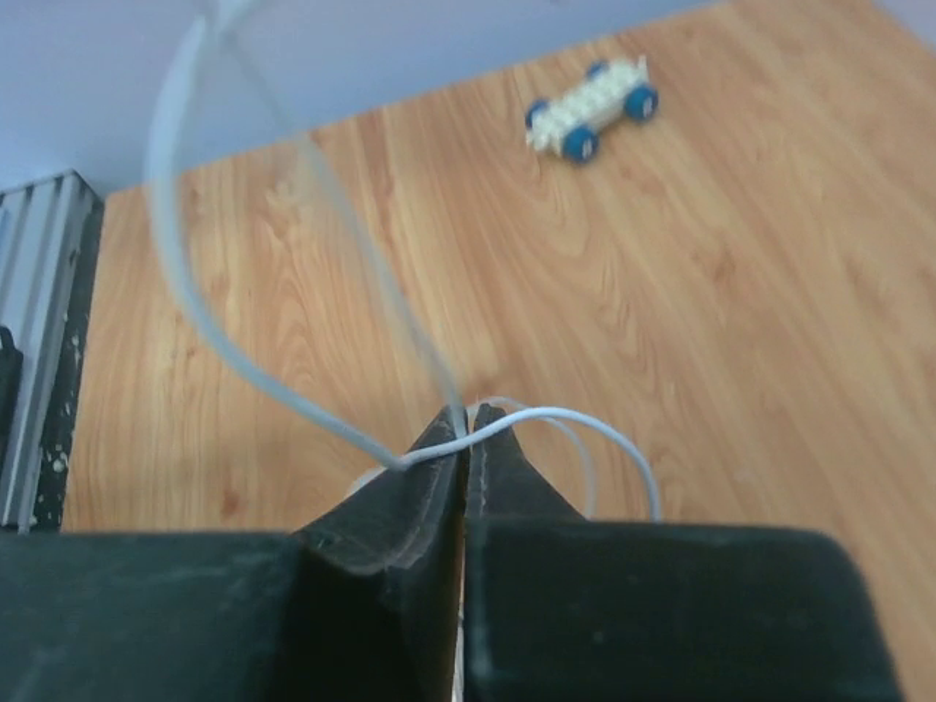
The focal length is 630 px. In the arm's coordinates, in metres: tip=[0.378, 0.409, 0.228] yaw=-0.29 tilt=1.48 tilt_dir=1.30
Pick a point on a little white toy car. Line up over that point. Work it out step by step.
Little white toy car: at (568, 120)
Going straight down, the gripper lands at: (540, 612)
Offset right in the image ≈ 0.038 m
Offset up in the image ≈ 0.346 m
Image right, in the arm's axes = (cos(yaw), sin(yaw)) = (cos(-0.29), sin(-0.29)) = (0.958, -0.286)
Image up, in the arm's axes = (-sin(yaw), cos(yaw)) = (0.286, 0.958)
Move = offset right × image right + offset up × image up = 0.038 × (0.958, -0.286) + 0.346 × (0.286, 0.958) = (0.135, 0.321) m
New position = tip + move = (0.378, 0.409) + (0.135, 0.321) = (0.513, 0.730) m
Length of the move = √(0.135² + 0.321²) = 0.348 m
Lined up already (within 0.02 m)? 0.348 ≥ 0.02, so no
